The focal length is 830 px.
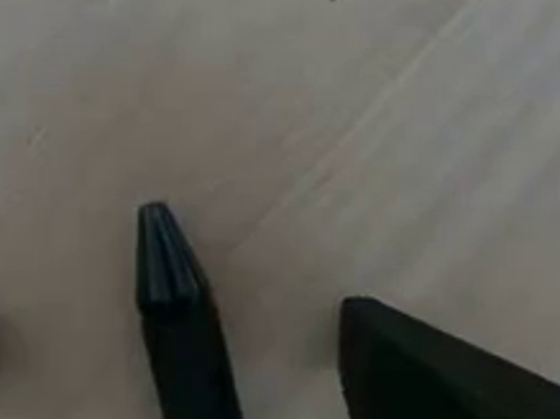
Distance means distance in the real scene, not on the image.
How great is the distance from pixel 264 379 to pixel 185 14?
0.161ft

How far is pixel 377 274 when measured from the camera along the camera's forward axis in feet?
0.375

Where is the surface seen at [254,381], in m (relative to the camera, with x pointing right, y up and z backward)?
(-0.004, -0.023, -0.113)

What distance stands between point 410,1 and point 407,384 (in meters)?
0.048

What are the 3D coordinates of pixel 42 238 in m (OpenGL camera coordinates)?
(-0.031, -0.004, -0.104)

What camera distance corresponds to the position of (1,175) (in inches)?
4.00

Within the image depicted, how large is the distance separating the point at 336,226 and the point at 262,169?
1.2cm

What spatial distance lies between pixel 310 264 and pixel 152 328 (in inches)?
0.88

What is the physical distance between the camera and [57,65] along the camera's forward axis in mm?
101

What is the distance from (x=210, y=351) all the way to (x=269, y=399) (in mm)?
11

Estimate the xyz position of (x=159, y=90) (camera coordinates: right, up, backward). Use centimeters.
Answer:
(-1.5, 1.5, -10.5)

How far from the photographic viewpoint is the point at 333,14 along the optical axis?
0.355 feet

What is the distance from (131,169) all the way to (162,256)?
0.012 m

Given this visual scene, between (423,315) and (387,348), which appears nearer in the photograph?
(387,348)

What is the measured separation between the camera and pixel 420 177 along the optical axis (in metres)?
0.114

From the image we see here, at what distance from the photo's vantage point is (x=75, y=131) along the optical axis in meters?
0.103

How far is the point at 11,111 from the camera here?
10.1cm

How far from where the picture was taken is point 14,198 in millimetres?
102

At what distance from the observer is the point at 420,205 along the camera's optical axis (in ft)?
0.375
